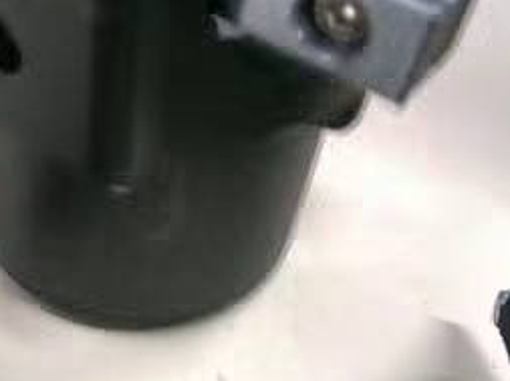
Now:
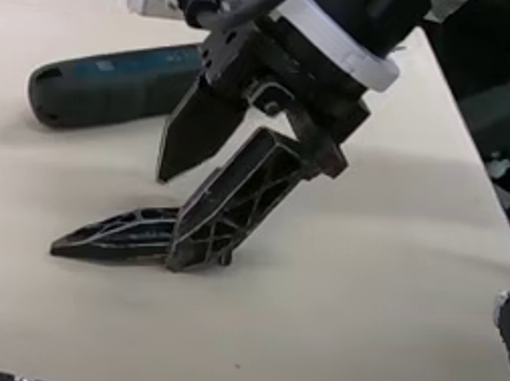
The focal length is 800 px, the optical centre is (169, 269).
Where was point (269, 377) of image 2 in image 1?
out of view
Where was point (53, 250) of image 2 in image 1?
out of view
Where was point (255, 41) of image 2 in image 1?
out of view
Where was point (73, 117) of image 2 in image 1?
out of view
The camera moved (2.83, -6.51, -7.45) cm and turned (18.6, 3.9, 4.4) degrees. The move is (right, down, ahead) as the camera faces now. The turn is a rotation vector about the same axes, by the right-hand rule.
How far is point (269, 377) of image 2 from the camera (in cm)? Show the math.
Match in image 1: out of view, so can't triangulate
Depth ≈ 28.7 cm
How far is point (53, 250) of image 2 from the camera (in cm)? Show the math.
Match in image 1: out of view, so can't triangulate
Depth ≈ 34.7 cm
